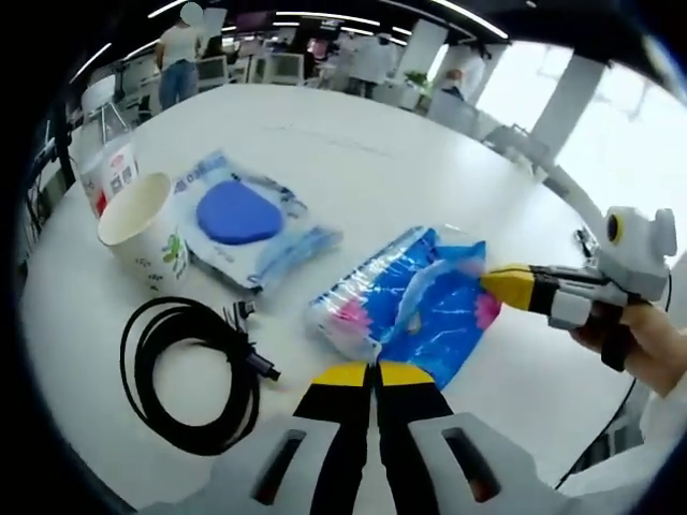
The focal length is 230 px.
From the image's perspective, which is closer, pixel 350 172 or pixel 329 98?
pixel 350 172

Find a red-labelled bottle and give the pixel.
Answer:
(107, 172)

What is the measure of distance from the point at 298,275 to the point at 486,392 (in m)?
0.202

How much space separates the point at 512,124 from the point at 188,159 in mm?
2453

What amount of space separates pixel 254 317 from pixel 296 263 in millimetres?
57

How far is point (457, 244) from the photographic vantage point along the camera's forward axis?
17.9cm

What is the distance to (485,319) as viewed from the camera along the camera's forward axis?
0.166 m

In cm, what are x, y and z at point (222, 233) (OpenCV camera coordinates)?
(-13.3, -2.9, 17.8)

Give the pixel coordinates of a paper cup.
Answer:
[140,231]

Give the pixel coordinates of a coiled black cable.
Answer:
(193, 370)

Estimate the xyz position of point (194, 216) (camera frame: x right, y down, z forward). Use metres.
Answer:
(-0.176, -0.050, 0.181)

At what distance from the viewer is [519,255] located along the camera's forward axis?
1.079ft

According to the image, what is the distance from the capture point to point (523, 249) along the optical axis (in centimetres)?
35.1

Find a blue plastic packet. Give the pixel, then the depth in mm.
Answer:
(413, 306), 143 mm

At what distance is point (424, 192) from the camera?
0.346 metres

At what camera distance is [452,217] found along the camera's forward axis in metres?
0.327

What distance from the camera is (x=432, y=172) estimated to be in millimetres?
416

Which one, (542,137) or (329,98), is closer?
(329,98)

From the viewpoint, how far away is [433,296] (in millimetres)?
155

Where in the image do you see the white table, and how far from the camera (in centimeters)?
(376,150), 40.2 centimeters

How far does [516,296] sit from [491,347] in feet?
0.252

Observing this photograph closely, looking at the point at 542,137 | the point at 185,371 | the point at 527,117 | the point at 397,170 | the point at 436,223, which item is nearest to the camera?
the point at 185,371
